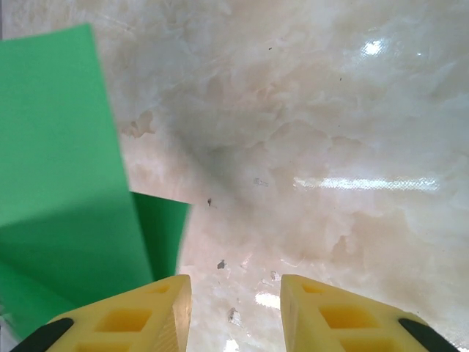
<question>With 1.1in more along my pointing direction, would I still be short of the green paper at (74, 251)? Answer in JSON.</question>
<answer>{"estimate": true}</answer>
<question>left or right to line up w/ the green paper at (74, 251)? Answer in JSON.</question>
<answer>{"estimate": "left"}</answer>
